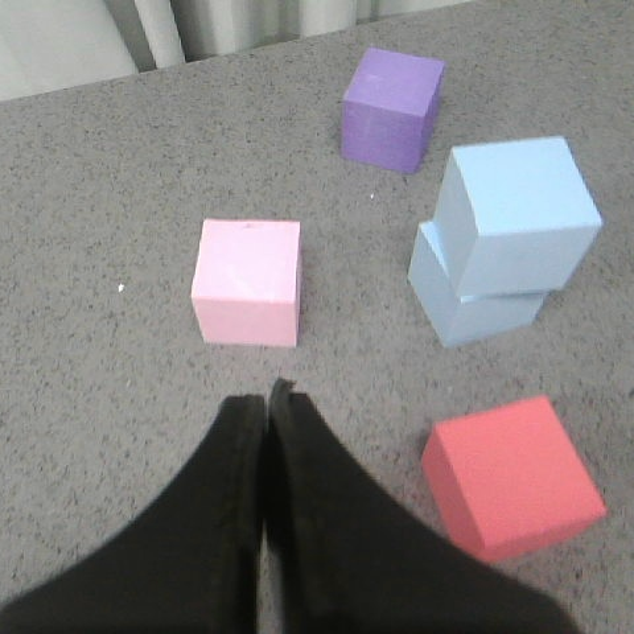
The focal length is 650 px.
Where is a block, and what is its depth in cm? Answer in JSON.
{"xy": [515, 492], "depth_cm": 30.7}
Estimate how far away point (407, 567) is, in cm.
6.6
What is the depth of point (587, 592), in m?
0.336
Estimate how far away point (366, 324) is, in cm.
42.9
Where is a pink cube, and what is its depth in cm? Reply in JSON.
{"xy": [245, 289], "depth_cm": 37.9}
